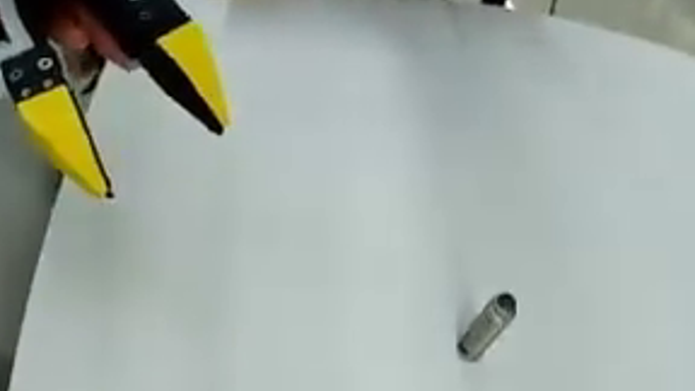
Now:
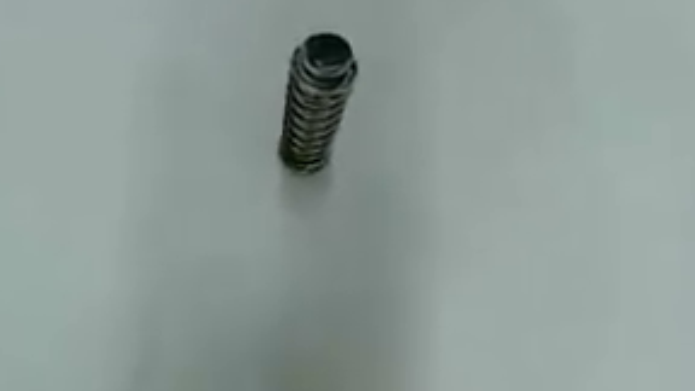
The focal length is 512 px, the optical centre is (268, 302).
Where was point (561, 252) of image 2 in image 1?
[604, 386]
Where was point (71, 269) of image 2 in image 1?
out of view
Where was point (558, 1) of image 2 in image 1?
[586, 231]
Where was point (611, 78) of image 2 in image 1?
[621, 275]
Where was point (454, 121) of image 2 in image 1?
[541, 323]
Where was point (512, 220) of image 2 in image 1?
[577, 374]
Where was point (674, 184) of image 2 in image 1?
[665, 332]
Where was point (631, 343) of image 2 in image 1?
out of view
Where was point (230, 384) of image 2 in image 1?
out of view
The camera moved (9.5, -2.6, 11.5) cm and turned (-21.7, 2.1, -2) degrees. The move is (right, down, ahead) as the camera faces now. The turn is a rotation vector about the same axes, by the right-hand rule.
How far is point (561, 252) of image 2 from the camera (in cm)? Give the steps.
Same point in image 1: (604, 386)
Lens distortion: too large to triangulate
Estimated depth: about 15.8 cm
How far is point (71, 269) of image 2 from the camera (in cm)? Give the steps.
Same point in image 1: out of view, so can't triangulate
Estimated depth: about 15.3 cm
